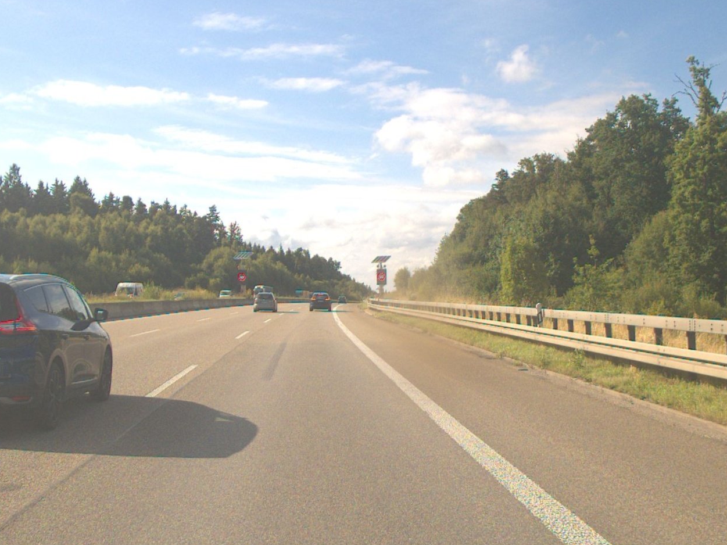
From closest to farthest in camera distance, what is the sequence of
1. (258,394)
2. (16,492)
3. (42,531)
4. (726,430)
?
(42,531)
(16,492)
(726,430)
(258,394)

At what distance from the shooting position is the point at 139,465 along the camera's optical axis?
8.23 metres

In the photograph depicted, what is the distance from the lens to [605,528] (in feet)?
20.5

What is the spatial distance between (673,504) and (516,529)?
1.64 metres

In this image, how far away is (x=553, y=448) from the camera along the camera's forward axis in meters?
9.55

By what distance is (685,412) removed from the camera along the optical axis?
12568 mm

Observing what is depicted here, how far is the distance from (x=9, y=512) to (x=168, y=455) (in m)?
2.46

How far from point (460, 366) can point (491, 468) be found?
12013mm

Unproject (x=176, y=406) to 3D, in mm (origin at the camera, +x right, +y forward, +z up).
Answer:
(-2518, 12480, -1719)

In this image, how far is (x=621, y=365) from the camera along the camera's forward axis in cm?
1757

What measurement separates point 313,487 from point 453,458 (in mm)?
1868

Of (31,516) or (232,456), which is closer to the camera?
(31,516)

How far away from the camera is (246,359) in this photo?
70.1 feet

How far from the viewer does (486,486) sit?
24.9ft

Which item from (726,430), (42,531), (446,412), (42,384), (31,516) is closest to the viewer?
(42,531)

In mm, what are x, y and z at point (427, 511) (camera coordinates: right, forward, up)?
(452, 6680, -1624)

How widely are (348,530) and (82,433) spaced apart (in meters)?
4.87

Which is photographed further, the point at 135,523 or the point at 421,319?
the point at 421,319

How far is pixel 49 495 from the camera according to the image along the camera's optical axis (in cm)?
682

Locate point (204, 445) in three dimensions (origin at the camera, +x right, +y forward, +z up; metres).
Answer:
(-1.60, 9.34, -1.66)

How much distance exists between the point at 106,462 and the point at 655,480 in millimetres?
4775

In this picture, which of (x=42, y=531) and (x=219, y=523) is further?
(x=219, y=523)

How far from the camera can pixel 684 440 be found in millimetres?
10348
